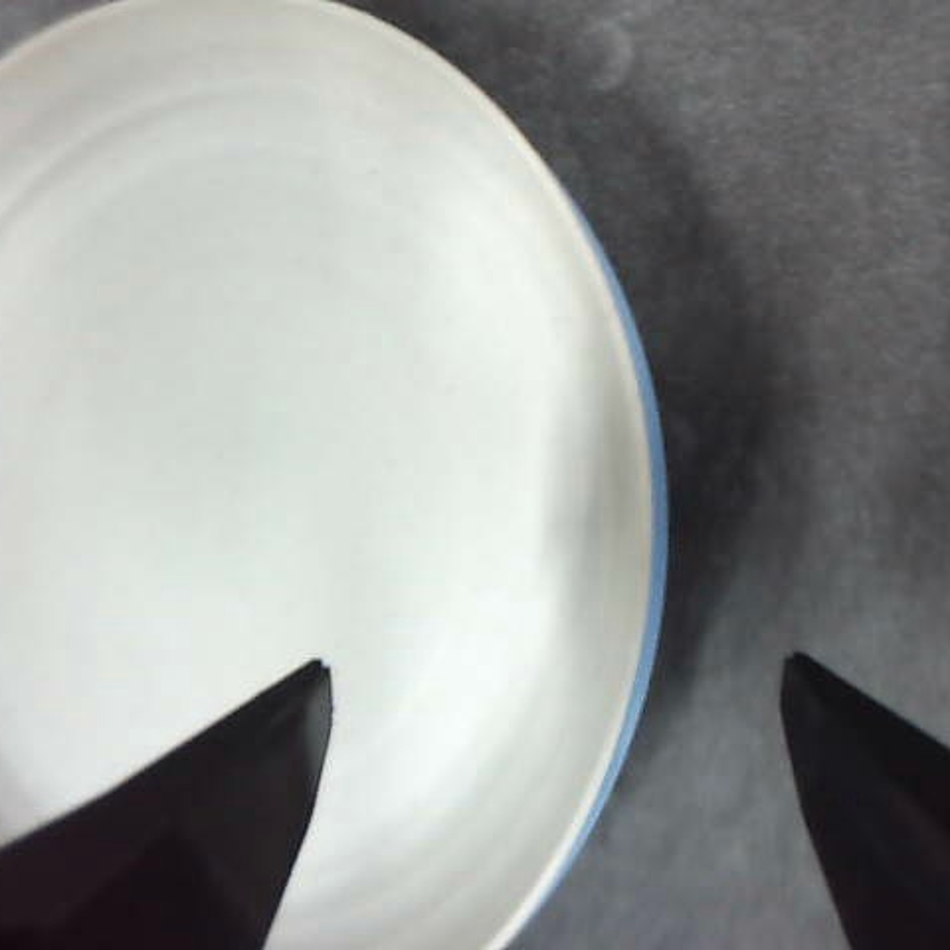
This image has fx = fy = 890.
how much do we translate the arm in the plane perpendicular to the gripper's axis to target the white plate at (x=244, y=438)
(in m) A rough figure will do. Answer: Left by 0.07 m; up by 0.01 m.
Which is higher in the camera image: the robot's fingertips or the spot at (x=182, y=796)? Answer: The robot's fingertips.
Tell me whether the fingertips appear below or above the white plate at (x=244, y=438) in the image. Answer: Below.
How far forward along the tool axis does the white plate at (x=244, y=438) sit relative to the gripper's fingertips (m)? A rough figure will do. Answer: 0.09 m.
